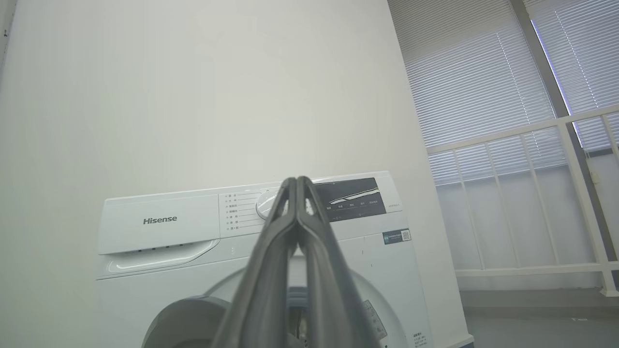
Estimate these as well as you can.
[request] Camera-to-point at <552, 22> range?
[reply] 1.39m
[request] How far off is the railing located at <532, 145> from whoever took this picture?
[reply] 1.50m
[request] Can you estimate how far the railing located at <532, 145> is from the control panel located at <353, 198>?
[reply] 1.70m
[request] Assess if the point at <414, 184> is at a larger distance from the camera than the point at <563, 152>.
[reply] no
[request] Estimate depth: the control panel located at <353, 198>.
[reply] 0.52m
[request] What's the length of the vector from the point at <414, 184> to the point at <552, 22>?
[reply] 1.43m
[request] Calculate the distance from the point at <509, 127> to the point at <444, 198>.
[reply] 0.64m
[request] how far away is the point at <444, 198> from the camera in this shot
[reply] 1.77m
